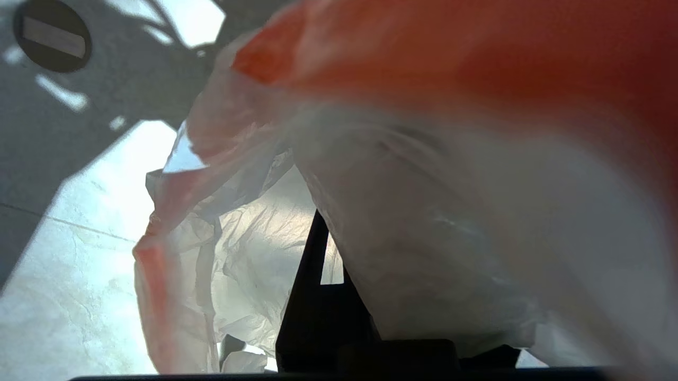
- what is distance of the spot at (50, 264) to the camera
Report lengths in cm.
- 38.8 centimeters
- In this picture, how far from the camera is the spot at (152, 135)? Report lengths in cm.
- 34.2 centimeters
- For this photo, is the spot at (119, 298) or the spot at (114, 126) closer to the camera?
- The spot at (114, 126)
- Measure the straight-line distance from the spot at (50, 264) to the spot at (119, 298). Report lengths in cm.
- 8.2 centimeters
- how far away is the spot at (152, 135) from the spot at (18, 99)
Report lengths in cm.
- 11.8 centimeters
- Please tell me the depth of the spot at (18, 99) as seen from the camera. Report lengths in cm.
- 31.8 centimeters
